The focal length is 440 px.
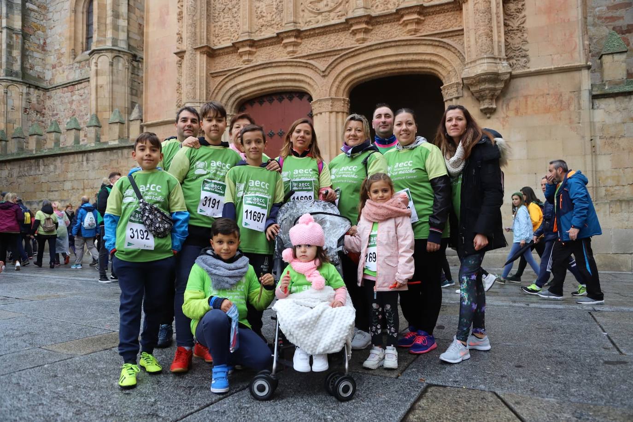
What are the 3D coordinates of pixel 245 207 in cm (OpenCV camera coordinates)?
(-54, -3, 328)

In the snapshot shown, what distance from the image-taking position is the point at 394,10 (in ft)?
32.9

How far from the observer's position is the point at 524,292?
646 cm

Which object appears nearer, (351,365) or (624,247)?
(351,365)

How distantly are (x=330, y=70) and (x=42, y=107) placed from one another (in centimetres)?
2056

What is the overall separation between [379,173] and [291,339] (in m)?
1.35

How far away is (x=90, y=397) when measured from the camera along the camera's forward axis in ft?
7.88

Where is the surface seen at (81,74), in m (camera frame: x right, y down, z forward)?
(-12.34, -7.18, 22.86)

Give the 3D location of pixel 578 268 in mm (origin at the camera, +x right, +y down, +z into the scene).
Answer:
(3344, 729, 5562)

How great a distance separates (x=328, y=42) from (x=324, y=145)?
261 cm

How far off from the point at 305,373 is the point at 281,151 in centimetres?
183

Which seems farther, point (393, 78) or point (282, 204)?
point (393, 78)

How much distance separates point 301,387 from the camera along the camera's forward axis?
2.59m

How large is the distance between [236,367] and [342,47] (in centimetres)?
937

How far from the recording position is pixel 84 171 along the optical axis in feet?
49.6

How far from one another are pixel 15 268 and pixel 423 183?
33.7 ft

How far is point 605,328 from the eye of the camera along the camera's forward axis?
3924 mm

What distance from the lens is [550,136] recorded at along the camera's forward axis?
29.4 feet

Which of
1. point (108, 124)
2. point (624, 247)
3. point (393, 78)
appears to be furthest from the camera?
point (108, 124)

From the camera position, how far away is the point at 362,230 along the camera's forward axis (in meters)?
3.19

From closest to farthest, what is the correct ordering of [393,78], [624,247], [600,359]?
1. [600,359]
2. [624,247]
3. [393,78]

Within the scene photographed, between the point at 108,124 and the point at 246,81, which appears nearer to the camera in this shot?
the point at 246,81

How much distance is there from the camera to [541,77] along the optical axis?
29.8 ft
